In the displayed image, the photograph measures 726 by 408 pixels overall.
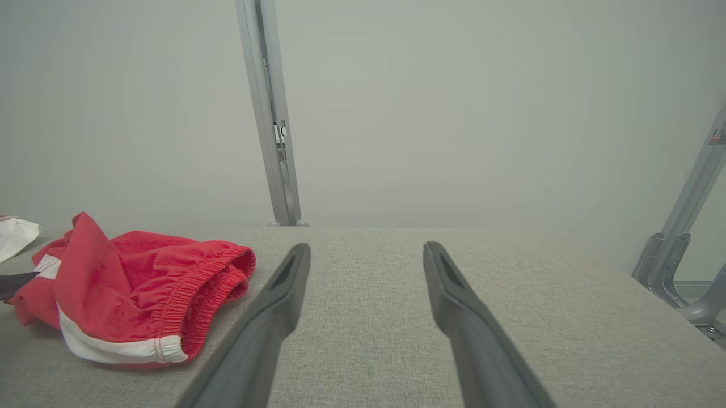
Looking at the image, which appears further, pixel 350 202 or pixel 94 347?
pixel 350 202

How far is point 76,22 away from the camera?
1.846 ft

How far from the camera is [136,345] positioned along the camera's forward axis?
0.19m

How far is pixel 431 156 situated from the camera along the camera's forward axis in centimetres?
66.4

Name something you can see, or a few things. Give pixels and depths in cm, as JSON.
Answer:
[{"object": "garment", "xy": [130, 277], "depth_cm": 25.6}]

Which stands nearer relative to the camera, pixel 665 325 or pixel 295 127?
pixel 665 325

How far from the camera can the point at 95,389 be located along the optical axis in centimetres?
19.5

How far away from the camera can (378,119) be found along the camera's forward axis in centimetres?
63.9

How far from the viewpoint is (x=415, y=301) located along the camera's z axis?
0.28m

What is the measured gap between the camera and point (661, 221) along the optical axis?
0.68 m

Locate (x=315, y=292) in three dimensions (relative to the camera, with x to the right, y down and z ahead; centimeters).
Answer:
(-5.0, 7.1, 29.4)

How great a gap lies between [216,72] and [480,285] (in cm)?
67.7

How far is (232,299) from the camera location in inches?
10.87

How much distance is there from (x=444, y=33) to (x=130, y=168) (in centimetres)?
82.7

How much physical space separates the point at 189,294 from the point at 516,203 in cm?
71.6

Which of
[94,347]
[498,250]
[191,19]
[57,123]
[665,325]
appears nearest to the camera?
[94,347]

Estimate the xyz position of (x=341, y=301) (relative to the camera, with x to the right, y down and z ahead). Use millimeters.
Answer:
(-22, 77, 281)

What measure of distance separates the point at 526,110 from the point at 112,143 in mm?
1002
